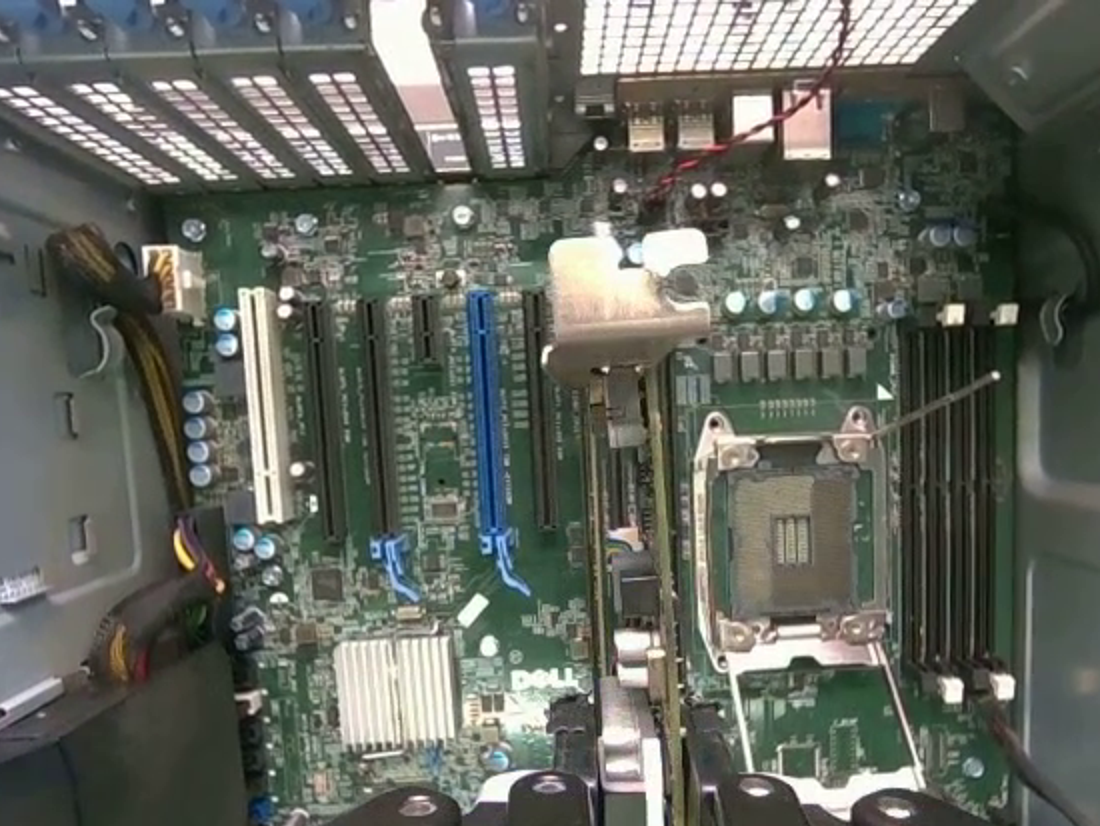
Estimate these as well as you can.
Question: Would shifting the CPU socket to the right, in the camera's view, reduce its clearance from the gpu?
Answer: No.

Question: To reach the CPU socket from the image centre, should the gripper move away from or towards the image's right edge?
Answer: Towards.

